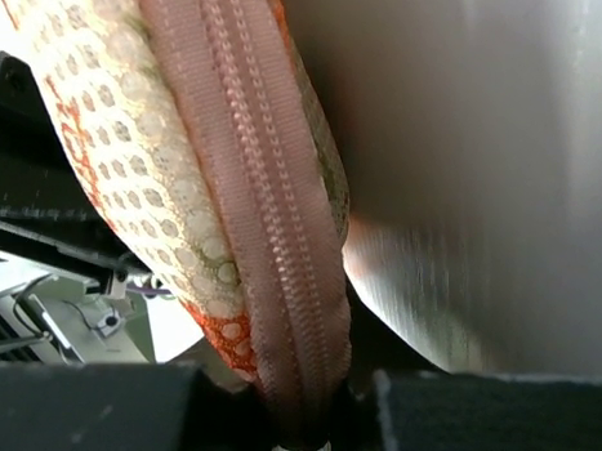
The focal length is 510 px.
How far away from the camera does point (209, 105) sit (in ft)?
0.217

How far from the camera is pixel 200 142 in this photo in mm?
67

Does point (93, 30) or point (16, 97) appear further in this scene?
point (16, 97)

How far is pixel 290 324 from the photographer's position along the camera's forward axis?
0.242 ft

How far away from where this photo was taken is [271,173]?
7.0 cm

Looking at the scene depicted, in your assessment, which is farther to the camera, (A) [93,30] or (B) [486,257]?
(B) [486,257]

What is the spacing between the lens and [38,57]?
0.073m

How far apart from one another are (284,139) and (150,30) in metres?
0.022

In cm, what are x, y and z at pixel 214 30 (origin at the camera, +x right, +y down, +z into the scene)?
(-1.1, -2.5, 6.5)

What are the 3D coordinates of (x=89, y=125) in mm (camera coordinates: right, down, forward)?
(-30, -14, 72)

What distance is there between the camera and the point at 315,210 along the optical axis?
0.074 m

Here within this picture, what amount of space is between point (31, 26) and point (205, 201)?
0.113ft

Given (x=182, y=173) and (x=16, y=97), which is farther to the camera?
(x=16, y=97)

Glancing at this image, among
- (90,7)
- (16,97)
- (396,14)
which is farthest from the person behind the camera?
(16,97)

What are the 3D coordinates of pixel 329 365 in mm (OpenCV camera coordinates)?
(4, 21, 76)

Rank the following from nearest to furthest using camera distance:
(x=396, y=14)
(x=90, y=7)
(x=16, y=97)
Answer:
(x=90, y=7) < (x=396, y=14) < (x=16, y=97)

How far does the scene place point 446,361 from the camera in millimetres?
124

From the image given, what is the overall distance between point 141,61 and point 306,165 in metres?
0.026

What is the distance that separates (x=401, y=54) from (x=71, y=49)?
55 millimetres

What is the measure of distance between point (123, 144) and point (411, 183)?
2.37 inches

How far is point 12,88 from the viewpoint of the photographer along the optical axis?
0.574 ft

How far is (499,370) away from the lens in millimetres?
103

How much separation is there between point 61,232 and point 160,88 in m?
0.146
